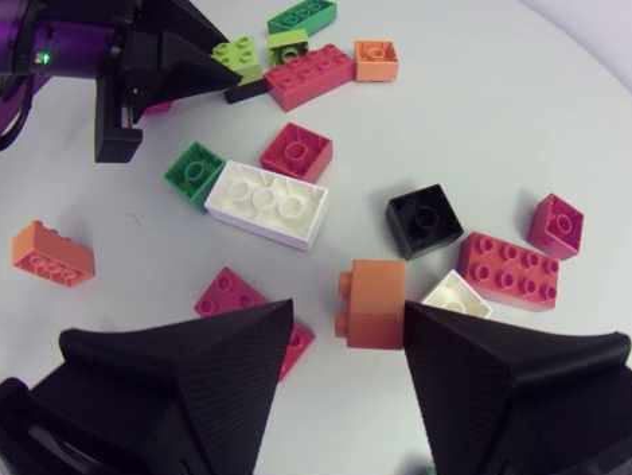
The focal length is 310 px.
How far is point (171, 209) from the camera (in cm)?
18.0
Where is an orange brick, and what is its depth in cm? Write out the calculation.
Location: (371, 287)
Edges: (368, 348), (373, 261)
Size in the image = √((373 - 368)² + (348 - 261)²) = 87 px
True size ≈ 3.8 cm
Distance from the camera = focal length × true size / size in the image = 310 × 3.8 / 87 = 13.5 cm
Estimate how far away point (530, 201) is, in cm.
19.1
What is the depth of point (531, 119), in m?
0.221
